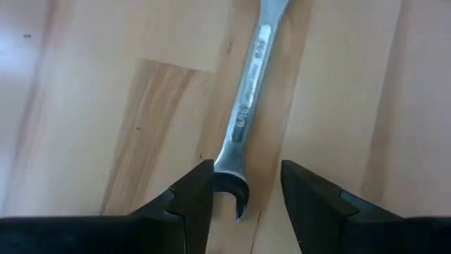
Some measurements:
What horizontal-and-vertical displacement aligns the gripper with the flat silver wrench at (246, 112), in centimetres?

left 0.1 centimetres, up 2.4 centimetres

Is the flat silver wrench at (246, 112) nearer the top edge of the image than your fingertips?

yes

